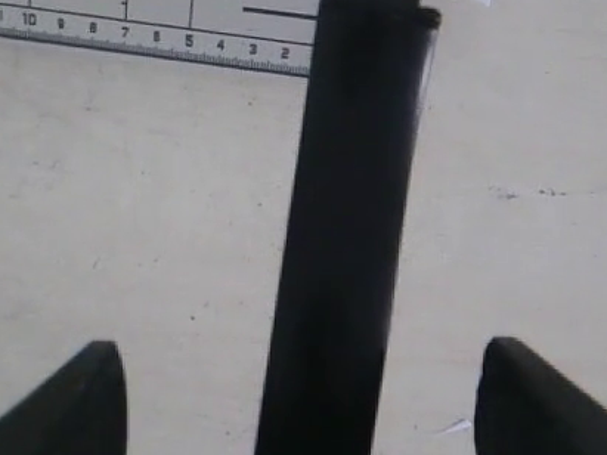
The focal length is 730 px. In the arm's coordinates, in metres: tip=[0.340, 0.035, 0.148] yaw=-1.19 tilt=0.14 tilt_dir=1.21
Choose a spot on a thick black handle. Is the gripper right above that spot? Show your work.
Thick black handle: at (337, 316)
Spot straight below the gripper: (301, 389)
Gap right in the picture ≈ 0.006 m
Gap up in the picture ≈ 0.017 m
Picture right, in the arm's axes = (cos(yaw), sin(yaw)) = (cos(-1.19), sin(-1.19)) = (0.372, -0.928)
Picture up, in the arm's axes = (-sin(yaw), cos(yaw)) = (0.928, 0.372)
Move = gap right × picture right + gap up × picture up = 0.006 × (0.372, -0.928) + 0.017 × (0.928, 0.372) = (0.018, 0.001) m
New position = tip + move = (0.340, 0.035) + (0.018, 0.001) = (0.358, 0.036) m
Length of the move = √(0.018² + 0.001²) = 0.018 m
Lined up (within 0.02 m)? 0.018 < 0.02, so yes
